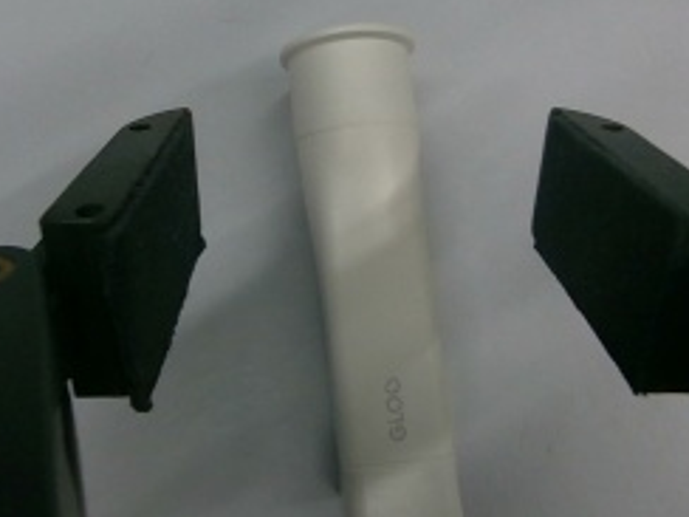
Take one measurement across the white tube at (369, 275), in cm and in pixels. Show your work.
True size ≈ 2.0 cm
Edge pixels: (324, 281), (430, 269)
Size in the image = √((430 − 324)² + (281 − 269)²) = 107 px
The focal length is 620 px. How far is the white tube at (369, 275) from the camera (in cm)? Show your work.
Distance from the camera = focal length × true size / size in the image = 620 × 2.0 / 107 = 11.6 cm
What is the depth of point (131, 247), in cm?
7.5
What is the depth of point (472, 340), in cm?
12.9
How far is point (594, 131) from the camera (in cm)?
9.5
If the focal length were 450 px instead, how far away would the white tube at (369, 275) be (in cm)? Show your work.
Distance from the camera = focal length × true size / size in the image = 450 × 2.0 / 107 = 8.4 cm
